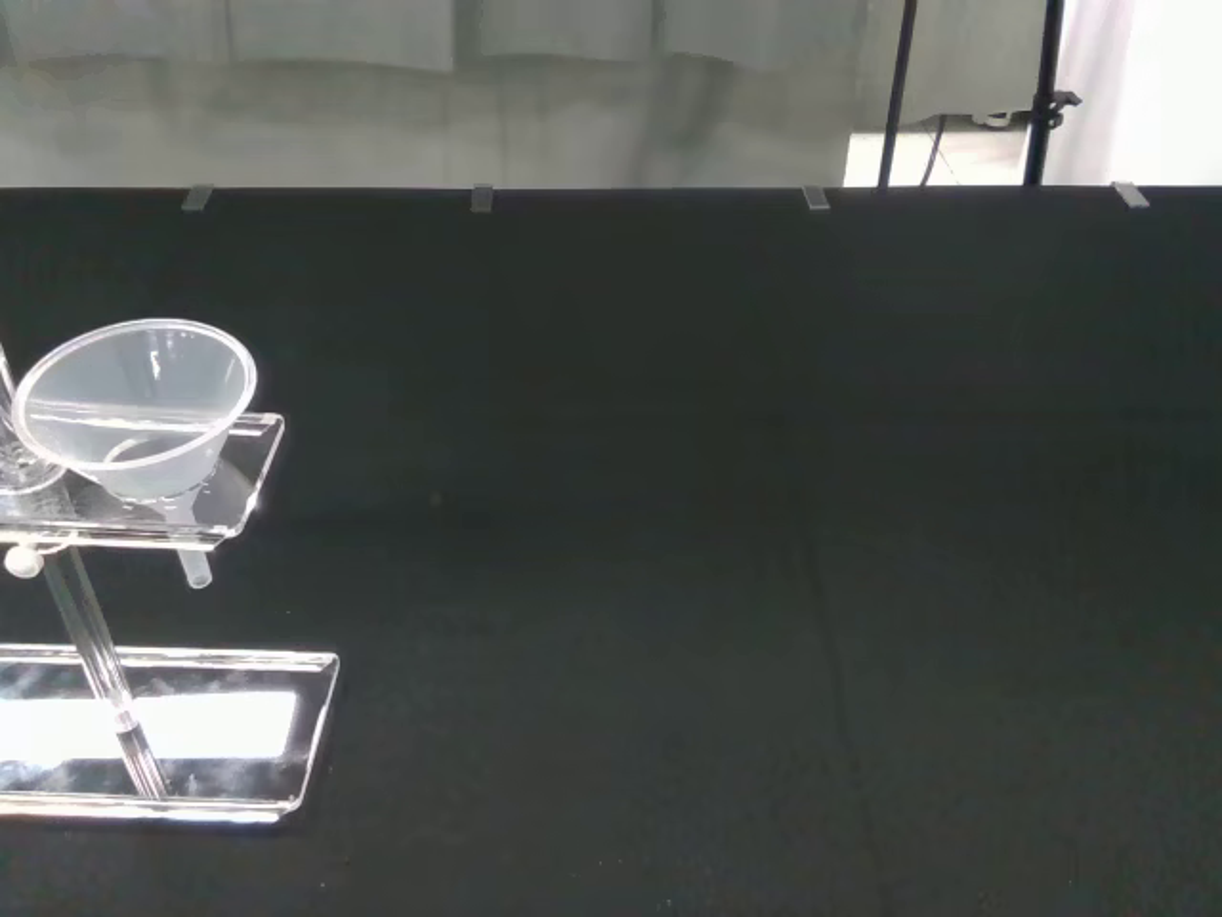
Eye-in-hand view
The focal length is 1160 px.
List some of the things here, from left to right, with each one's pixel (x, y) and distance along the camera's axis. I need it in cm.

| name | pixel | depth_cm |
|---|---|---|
| clear acrylic stand | [90, 726] | 59.2 |
| gray curtain | [104, 92] | 129.6 |
| clear plastic funnel | [144, 409] | 48.6 |

